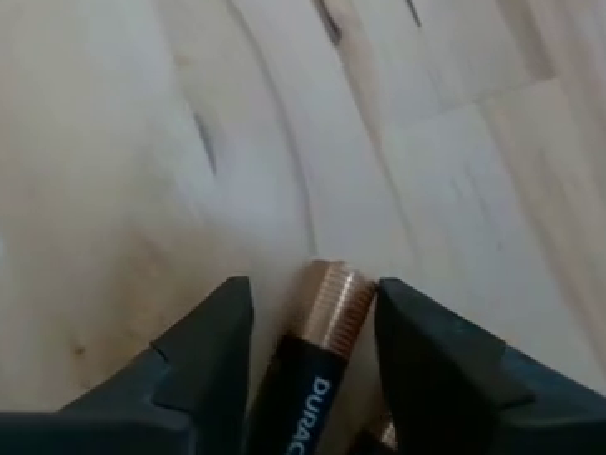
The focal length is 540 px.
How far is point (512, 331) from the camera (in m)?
0.119
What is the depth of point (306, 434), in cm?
9.6
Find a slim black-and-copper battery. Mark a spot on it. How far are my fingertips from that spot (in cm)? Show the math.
Where the fingertips would meet: at (309, 304), depth ≈ 10.9 cm
Slim black-and-copper battery: at (309, 359), depth ≈ 9.9 cm
Forward = object depth - fingertip depth = 9.9 - 10.9 = -1.0 cm
Right of the fingertips ≈ -0.1 cm
Down from the fingertips ≈ 0.9 cm
Distance = √(forward² + right² + down²) = √((-1.0)² + (-0.1)² + 0.9²) = 1.3 cm
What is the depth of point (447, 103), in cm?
12.2
